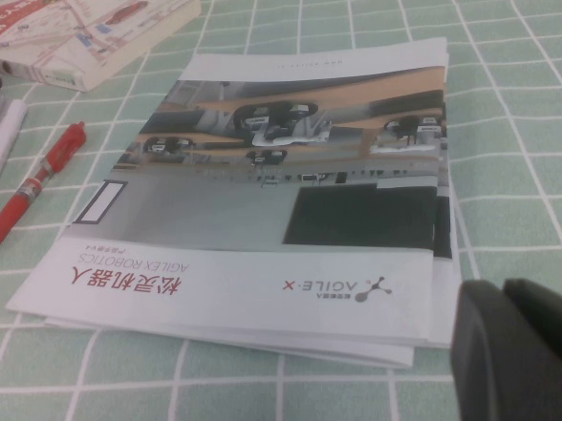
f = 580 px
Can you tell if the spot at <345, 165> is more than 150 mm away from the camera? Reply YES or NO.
YES
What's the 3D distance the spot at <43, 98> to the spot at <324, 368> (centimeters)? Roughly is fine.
37 cm or so.
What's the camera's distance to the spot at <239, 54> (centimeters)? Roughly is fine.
Somewhere near 52 cm.
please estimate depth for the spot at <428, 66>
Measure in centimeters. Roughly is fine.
43 cm or so.
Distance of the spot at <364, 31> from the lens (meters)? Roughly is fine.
Depth: 0.53 m.
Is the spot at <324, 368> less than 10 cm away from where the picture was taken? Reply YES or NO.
NO
